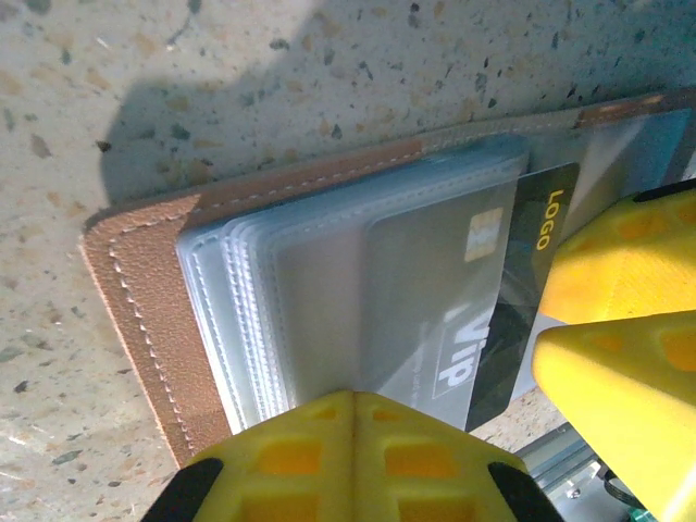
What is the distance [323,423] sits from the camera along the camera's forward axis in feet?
0.25

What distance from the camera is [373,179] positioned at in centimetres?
7.6

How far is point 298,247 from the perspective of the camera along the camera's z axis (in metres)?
0.07

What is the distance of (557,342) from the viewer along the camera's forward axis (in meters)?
0.09

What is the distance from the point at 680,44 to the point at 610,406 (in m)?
0.10

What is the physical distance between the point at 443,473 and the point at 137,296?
0.06m

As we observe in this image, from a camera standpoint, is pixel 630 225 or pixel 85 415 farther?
pixel 630 225

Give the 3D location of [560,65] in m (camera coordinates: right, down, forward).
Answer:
(0.047, -0.043, 0.093)

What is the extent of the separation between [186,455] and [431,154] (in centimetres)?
7.8

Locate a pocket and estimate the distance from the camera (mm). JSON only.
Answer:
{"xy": [541, 234], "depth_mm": 98}

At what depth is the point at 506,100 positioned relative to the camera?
3.53 inches

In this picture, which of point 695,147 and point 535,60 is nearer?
point 535,60

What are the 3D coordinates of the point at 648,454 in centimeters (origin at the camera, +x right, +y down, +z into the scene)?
(5.6, 3.6, 7.8)

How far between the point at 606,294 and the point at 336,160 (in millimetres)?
82

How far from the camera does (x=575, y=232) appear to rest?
115 millimetres

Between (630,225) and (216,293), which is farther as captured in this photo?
(630,225)

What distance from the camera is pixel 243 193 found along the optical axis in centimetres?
6.6

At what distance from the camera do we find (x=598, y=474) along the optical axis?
36.5cm
